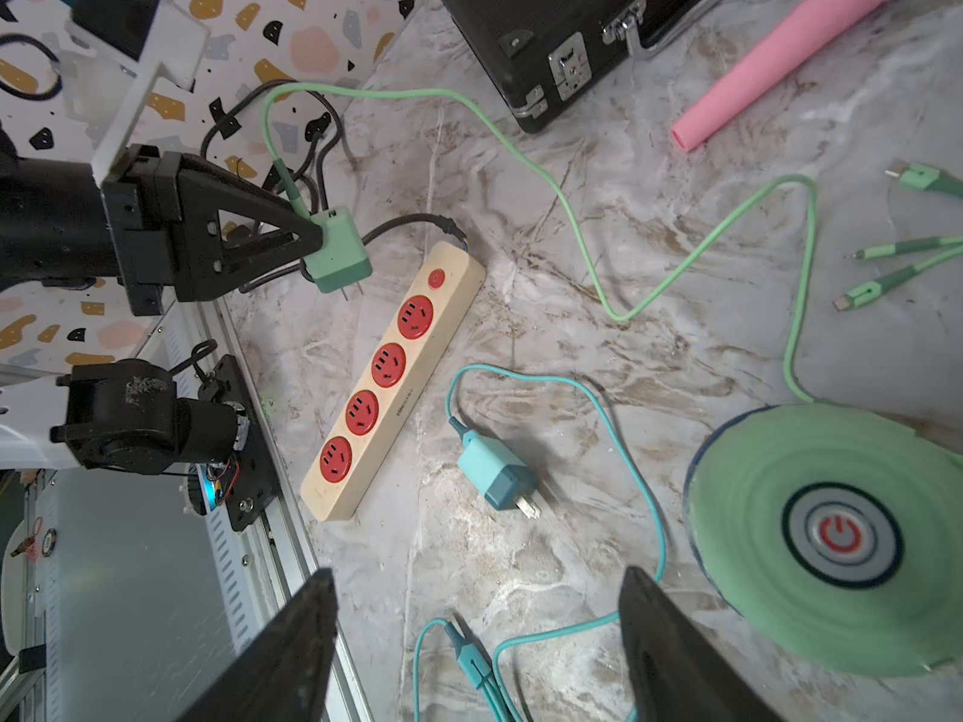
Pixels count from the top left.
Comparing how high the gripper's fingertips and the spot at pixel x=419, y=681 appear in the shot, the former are higher.
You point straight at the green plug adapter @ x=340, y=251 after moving 10 cm left and 2 cm up.
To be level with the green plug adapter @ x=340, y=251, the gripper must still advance 22 cm.
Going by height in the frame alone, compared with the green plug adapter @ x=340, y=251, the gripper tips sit lower.
